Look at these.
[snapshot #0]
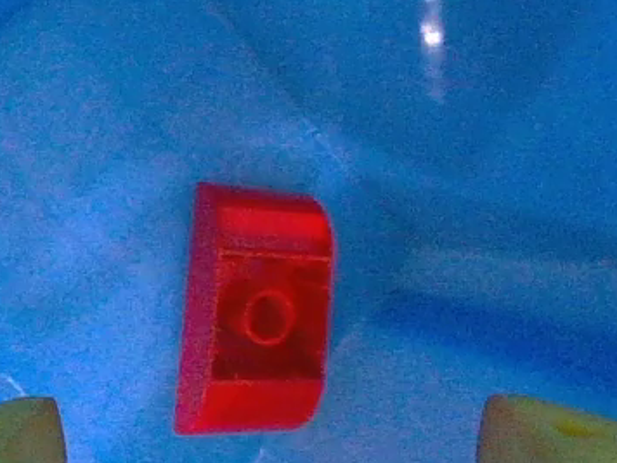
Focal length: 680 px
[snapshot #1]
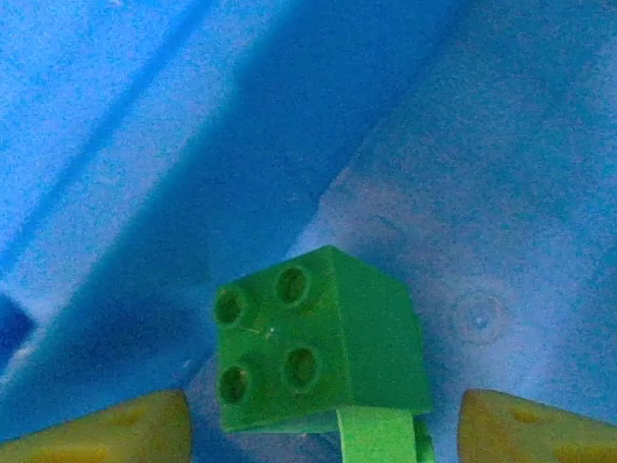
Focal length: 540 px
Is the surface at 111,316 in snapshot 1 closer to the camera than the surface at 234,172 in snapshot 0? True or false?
True

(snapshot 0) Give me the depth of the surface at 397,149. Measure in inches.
6.3

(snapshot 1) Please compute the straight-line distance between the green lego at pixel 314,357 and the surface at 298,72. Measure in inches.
2.0

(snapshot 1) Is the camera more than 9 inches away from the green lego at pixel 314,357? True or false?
False

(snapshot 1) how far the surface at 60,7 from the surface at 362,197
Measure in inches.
5.1

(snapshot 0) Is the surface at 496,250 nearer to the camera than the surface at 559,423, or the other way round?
surface at 559,423

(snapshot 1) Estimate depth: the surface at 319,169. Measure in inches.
5.8

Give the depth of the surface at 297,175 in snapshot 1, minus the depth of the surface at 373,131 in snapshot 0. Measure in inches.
-1.3

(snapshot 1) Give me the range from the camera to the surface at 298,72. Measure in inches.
3.6

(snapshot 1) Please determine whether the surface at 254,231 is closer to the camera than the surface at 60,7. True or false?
True

